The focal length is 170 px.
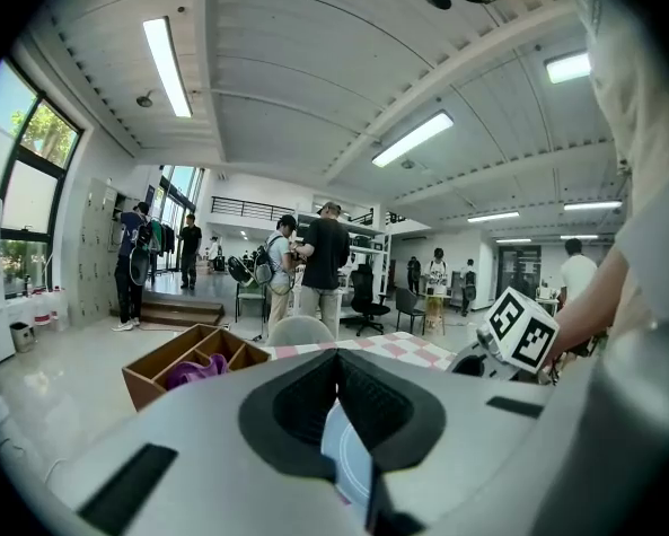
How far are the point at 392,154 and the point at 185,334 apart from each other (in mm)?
2483

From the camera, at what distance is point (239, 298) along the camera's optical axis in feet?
8.453

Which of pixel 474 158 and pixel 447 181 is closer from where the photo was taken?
pixel 474 158

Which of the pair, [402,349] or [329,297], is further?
[329,297]

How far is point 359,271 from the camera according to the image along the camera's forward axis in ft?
9.595

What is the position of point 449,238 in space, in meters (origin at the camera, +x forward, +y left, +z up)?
(5.059, -3.884, 0.988)

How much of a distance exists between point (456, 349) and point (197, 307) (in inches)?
160.38

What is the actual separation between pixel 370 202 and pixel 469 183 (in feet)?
7.025

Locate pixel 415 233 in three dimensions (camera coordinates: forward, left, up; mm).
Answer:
(5497, -2812, 1213)

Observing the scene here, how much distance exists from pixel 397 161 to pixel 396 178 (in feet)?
1.904

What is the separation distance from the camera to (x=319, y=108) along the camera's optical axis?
1613mm

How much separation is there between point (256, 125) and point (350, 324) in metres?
3.595

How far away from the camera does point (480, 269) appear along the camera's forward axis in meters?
4.449

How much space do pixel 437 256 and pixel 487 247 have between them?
127.51 inches

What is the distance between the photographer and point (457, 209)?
382.3 centimetres

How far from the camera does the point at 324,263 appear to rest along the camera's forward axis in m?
1.543

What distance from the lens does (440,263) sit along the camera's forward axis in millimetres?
3476

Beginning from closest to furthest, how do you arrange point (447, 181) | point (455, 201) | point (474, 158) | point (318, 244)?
point (318, 244), point (474, 158), point (447, 181), point (455, 201)

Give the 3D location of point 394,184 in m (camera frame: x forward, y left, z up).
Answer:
(3.317, -1.279, 1.794)

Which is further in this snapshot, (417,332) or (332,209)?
(417,332)

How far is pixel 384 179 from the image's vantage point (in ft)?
10.533

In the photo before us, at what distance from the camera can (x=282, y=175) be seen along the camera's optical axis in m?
2.956

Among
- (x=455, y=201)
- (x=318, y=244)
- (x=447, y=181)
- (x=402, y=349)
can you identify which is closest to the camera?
(x=402, y=349)
